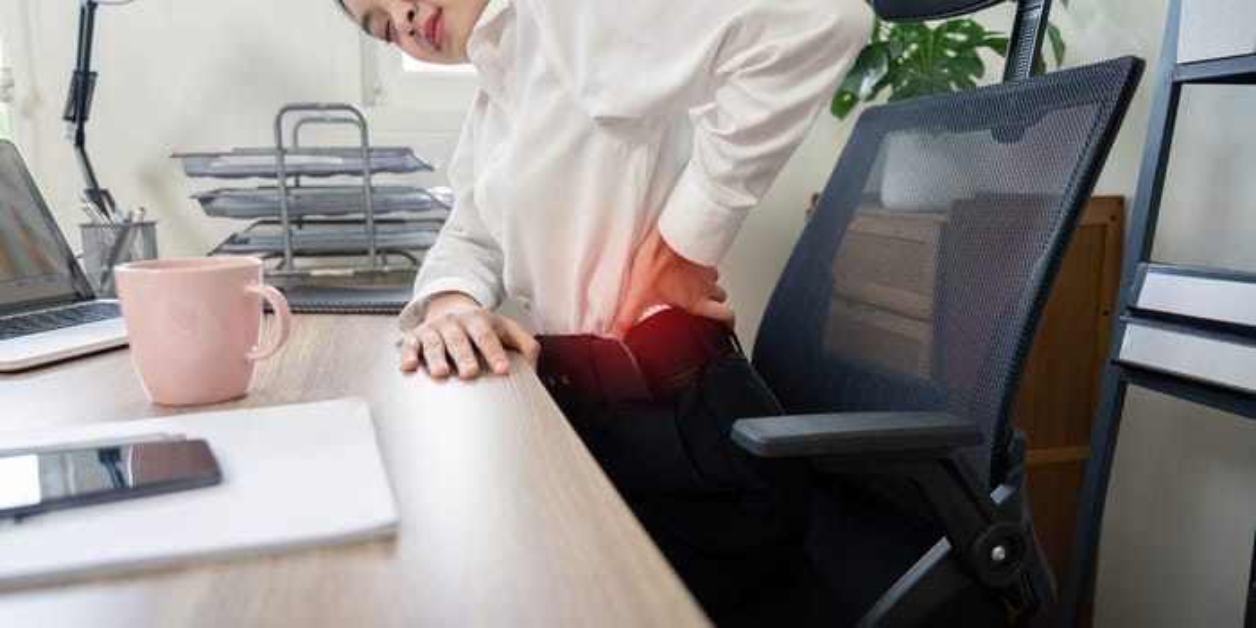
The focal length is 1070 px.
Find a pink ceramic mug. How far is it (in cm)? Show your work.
Pixel: (198, 325)
Endpoints: (122, 318), (287, 329)
Span in the image = √((287 - 122)² + (329 - 318)²) = 165 px
Actual span ≈ 12.6 cm
Depth = focal length × actual span / span in the image = 1070 × 12.6 / 165 = 81.7 cm
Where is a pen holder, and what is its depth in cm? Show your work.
Pixel: (113, 250)
Endpoints: (85, 271), (153, 221)
Span in the image = √((153 - 85)² + (271 - 221)²) = 84 px
Actual span ≈ 11.1 cm
Depth = focal length × actual span / span in the image = 1070 × 11.1 / 84 = 141.4 cm
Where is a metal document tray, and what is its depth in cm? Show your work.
Pixel: (300, 162)
Endpoints: (173, 157), (429, 164)
Span in the image = √((429 - 173)² + (164 - 157)²) = 256 px
Actual span ≈ 37.0 cm
Depth = focal length × actual span / span in the image = 1070 × 37.0 / 256 = 154.6 cm
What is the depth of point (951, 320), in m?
1.010
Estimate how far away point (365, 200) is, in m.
1.535
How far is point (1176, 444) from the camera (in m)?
1.690
